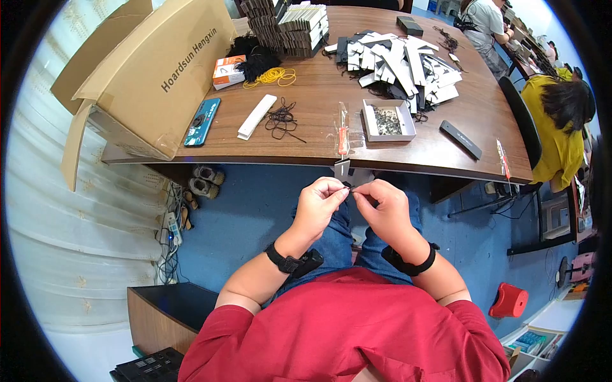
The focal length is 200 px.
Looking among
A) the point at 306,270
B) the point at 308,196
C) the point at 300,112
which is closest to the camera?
the point at 308,196

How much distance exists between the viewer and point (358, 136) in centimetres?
40.2

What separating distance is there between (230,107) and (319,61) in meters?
0.290

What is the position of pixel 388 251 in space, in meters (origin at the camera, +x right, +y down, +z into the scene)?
(0.163, 0.132, 0.347)

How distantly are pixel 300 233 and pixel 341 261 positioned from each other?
25.0 centimetres

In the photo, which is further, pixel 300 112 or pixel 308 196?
pixel 300 112

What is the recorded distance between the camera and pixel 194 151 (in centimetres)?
45.3

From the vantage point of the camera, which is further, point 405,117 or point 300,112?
point 300,112

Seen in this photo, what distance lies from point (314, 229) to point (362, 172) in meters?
0.730

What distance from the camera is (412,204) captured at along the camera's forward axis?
497 millimetres

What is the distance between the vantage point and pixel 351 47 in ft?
1.535

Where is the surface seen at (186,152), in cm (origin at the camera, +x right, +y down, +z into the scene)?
(-32.2, -8.7, 45.8)

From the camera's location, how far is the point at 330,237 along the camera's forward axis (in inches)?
20.33

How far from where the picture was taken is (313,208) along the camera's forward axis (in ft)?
1.019

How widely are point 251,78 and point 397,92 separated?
40.1cm

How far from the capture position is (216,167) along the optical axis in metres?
1.223

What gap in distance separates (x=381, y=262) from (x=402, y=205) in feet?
0.870

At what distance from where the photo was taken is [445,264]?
0.273 meters

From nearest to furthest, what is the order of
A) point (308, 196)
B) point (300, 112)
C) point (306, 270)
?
point (308, 196) → point (306, 270) → point (300, 112)

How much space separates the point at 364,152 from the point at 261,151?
220 millimetres

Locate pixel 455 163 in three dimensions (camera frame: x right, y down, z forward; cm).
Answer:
(35.7, -5.1, 36.6)

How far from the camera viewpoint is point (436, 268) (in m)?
0.271
